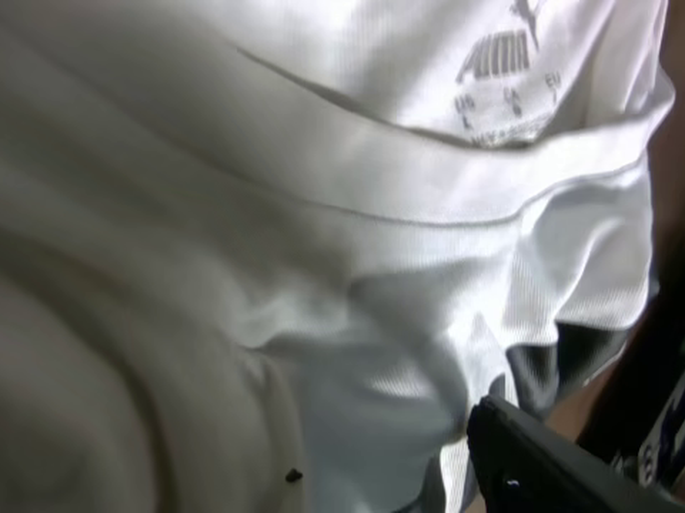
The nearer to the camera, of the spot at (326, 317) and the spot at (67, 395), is the spot at (67, 395).
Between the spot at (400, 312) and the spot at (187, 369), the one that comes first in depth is the spot at (187, 369).
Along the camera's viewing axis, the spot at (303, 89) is 113mm out.
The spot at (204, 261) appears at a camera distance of 104mm.
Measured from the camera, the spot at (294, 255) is 120mm away.
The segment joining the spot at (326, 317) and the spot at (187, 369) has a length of 41mm.
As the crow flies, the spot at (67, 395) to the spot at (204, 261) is 39mm.
